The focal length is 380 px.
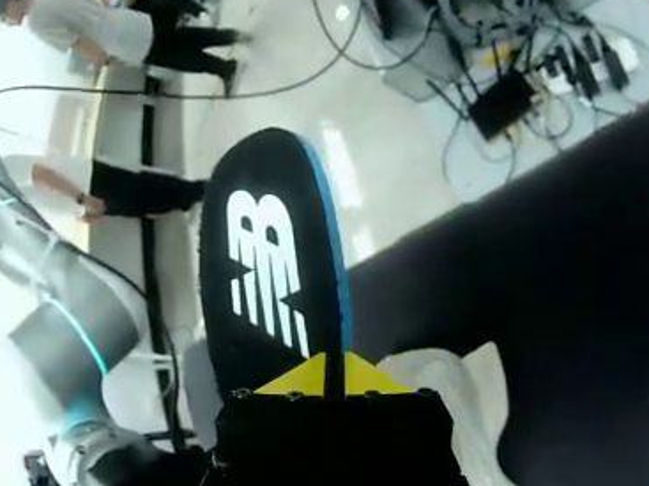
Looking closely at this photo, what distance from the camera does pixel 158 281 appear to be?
3046 mm

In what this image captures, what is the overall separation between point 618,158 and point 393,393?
0.837 ft

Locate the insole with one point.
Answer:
[266,265]

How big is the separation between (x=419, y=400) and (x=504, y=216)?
24.2 cm

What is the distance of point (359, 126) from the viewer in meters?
1.437

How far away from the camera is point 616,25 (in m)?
0.631

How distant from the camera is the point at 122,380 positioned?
2434 millimetres

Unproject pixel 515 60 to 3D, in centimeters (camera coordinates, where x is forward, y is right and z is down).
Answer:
(83.8, 52.4, -49.1)

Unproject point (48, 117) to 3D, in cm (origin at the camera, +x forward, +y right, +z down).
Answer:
(268.2, -263.5, -111.6)

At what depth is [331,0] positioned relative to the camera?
1.625 m

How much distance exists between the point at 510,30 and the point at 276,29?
1.591 meters

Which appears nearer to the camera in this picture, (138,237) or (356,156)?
(356,156)

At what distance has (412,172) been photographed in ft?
4.050

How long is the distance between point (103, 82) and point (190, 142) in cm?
125.9

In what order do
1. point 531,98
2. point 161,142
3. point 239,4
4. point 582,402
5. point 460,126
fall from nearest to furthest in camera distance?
point 582,402 < point 531,98 < point 460,126 < point 239,4 < point 161,142

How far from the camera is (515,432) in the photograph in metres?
0.259

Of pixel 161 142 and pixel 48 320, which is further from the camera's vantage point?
pixel 161 142

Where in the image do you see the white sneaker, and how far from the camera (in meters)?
(471, 396), 0.242 meters

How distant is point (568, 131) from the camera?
76.4 centimetres
